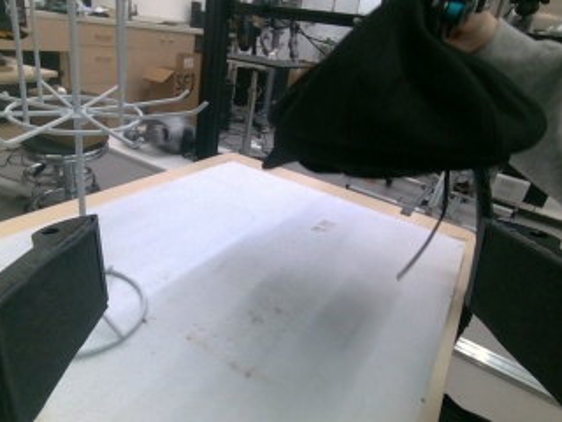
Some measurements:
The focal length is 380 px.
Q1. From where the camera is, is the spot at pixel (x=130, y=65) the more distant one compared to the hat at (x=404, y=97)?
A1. Yes.

